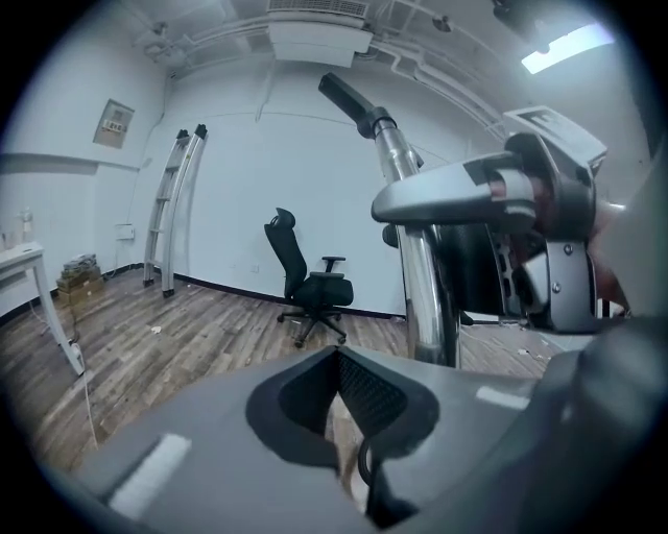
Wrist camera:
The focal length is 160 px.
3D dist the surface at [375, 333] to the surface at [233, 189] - 2.19 metres
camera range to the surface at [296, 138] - 1.35 metres
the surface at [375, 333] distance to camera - 1.60 metres
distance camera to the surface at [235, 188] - 1.43 metres
